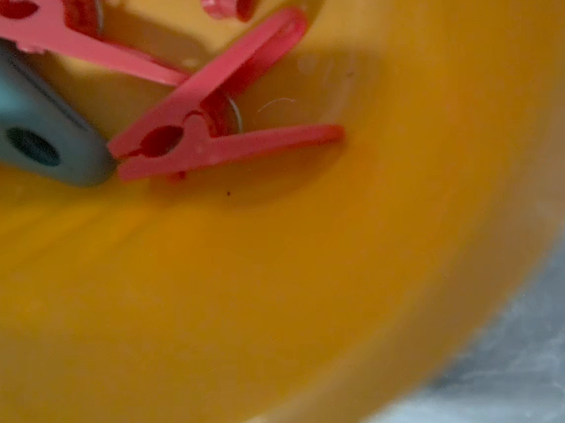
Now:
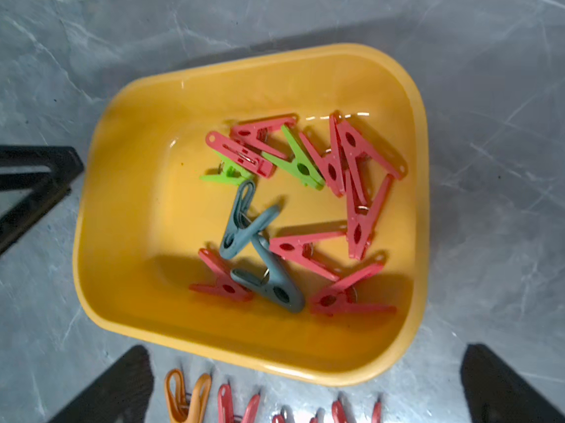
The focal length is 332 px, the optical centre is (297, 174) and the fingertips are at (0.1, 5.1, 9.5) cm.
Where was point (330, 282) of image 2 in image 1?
[162, 89]
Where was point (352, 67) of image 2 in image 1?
out of view
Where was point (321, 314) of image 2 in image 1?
[156, 177]
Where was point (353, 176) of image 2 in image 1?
out of view
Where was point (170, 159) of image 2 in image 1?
out of view
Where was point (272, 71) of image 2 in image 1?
out of view
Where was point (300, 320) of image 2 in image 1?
[108, 200]
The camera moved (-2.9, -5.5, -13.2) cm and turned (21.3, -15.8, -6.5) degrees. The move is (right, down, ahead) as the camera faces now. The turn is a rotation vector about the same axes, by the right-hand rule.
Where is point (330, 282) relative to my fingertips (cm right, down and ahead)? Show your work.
In image 1: (162, 89)
Lens distortion: small, but non-square pixels can throw off triangulation
Depth by eye ~ 22.4 cm
Right of the camera ~ 2.2 cm
Down from the camera ~ 6.8 cm
From the fingertips = (right, down, depth) - fingertips = (2.2, 6.8, 22.4) - (0.1, 5.1, 9.5) = (2.1, 1.7, 12.9) cm
Between the fingers? no
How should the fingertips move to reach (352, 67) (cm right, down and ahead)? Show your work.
In image 1: out of view, so can't triangulate
Depth by eye ~ 19.2 cm
Right of the camera ~ 3.1 cm
Down from the camera ~ -5.8 cm
From the fingertips = (right, down, depth) - fingertips = (3.1, -5.8, 19.2) - (0.1, 5.1, 9.5) = (3.0, -10.9, 9.7) cm
Between the fingers? no
